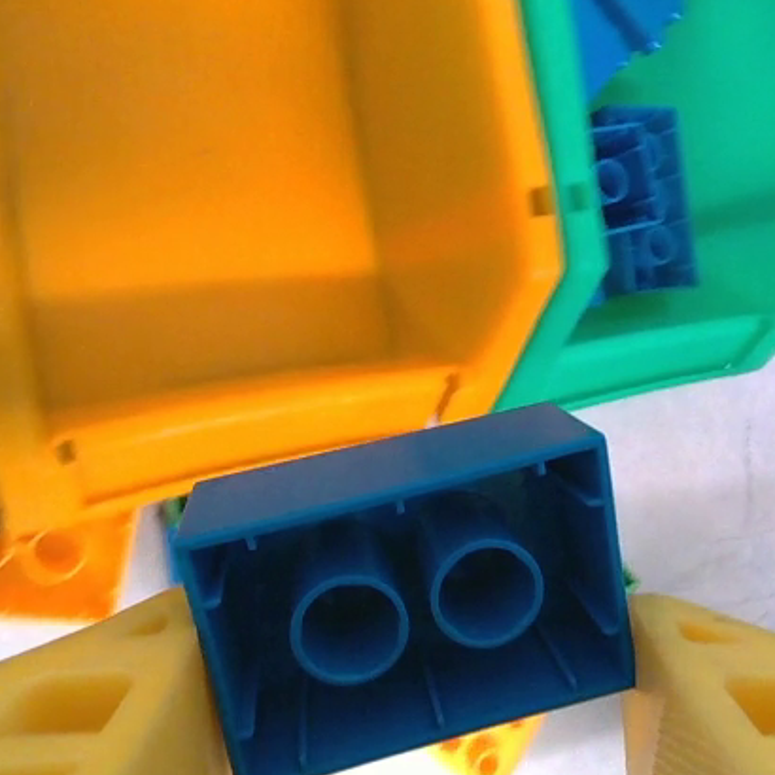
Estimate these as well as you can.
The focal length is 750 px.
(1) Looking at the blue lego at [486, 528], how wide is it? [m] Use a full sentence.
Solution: From the image, the width of the blue lego at [486, 528] is estimated at 0.045 metres.
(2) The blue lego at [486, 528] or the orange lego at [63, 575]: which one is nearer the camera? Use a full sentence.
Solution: Comparing the blue lego at [486, 528] and the orange lego at [63, 575], the smaller distance from the camera belongs to the blue lego.
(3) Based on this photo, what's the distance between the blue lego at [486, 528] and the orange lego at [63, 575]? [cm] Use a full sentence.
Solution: The distance of the blue lego at [486, 528] from the orange lego at [63, 575] is about 13.3 centimetres.
